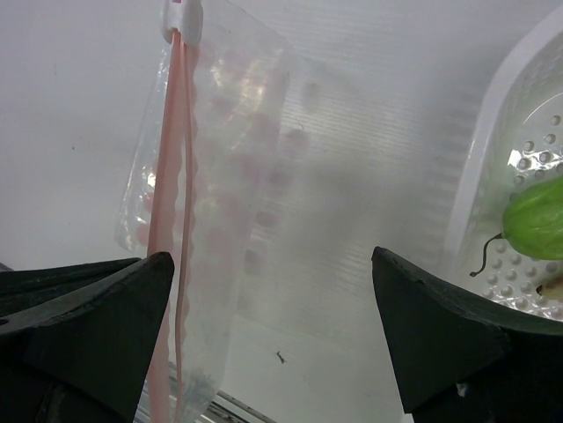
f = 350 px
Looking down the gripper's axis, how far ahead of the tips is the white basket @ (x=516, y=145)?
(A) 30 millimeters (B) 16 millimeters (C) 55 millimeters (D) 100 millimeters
D
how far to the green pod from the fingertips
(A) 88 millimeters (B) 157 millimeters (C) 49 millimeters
B
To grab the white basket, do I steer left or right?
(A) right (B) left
A
